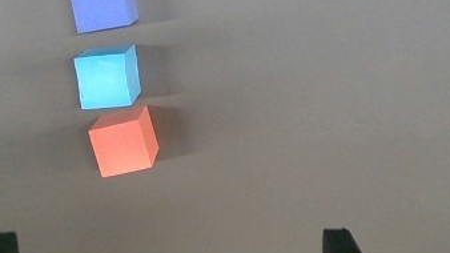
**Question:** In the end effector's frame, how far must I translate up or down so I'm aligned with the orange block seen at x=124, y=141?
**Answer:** 9.5 cm down

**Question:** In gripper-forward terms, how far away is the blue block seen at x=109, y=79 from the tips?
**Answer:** 41.2 cm

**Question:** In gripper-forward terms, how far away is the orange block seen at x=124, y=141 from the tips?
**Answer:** 42.8 cm

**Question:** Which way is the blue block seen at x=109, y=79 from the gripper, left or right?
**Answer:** left

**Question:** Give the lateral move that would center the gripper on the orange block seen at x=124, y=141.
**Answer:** 7.9 cm to the left

